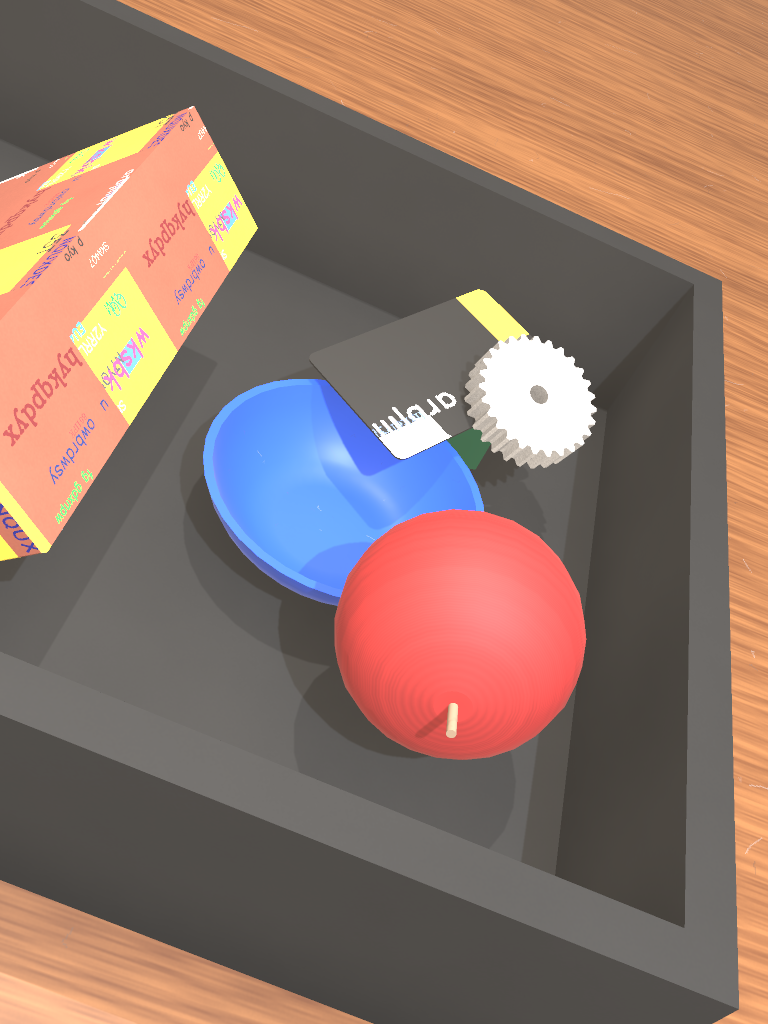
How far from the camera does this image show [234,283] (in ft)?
1.444

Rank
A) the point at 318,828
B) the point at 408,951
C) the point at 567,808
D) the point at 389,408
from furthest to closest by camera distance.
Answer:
the point at 389,408
the point at 567,808
the point at 408,951
the point at 318,828

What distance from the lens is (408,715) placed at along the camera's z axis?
26.8 centimetres

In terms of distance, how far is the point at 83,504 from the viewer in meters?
0.338

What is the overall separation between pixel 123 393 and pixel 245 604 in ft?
0.273

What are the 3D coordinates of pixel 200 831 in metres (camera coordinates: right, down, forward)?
(-0.038, 0.066, 0.219)

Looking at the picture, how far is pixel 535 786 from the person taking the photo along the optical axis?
327 mm

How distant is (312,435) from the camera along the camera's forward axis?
14.87 inches

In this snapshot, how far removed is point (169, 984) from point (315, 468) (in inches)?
7.11

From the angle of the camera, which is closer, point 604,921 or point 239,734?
point 604,921

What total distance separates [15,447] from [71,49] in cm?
24.2

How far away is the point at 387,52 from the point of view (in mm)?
649

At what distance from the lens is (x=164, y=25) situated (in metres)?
0.412

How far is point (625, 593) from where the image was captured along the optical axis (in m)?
0.351

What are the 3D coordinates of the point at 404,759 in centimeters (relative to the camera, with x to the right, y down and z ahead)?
(0.6, 7.4, 31.7)

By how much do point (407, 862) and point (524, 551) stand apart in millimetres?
88

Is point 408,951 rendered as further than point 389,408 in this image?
No
